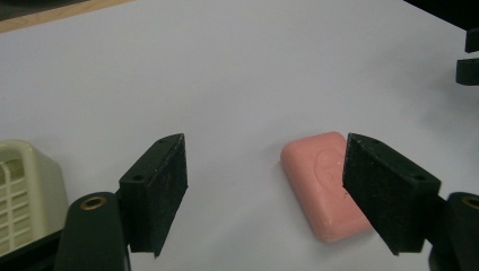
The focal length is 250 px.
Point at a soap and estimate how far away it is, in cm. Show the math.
Pixel: (322, 183)
Endpoints: (309, 137), (338, 239)
Span in the image = sqrt((338 - 309)^2 + (239 - 137)^2) = 106 px
True span: about 7.5 cm
Depth = focal length * true span / span in the image = 250 * 7.5 / 106 = 17.7 cm
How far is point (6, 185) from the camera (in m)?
0.17
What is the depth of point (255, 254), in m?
0.17
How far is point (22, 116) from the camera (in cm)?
22.2
